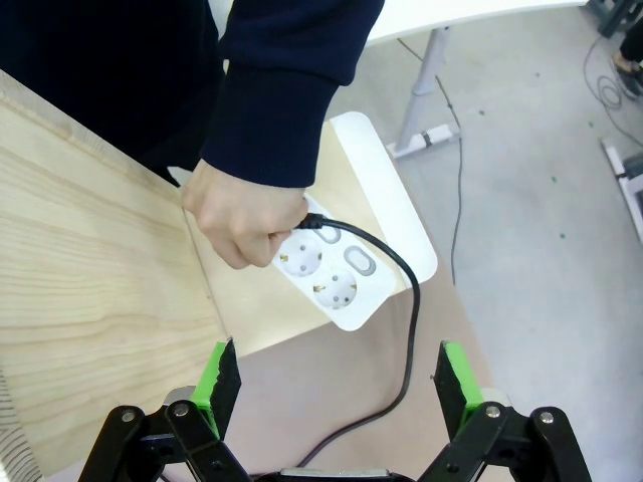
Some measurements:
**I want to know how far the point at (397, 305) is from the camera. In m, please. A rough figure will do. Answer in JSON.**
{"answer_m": 0.40}

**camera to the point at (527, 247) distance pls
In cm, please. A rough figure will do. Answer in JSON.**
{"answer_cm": 130}

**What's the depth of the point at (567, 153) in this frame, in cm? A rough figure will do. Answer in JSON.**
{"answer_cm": 135}

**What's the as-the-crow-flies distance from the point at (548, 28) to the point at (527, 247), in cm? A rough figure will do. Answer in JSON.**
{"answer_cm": 131}

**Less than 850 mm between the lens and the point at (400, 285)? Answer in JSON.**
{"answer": true}

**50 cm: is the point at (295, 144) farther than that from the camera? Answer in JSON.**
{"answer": false}

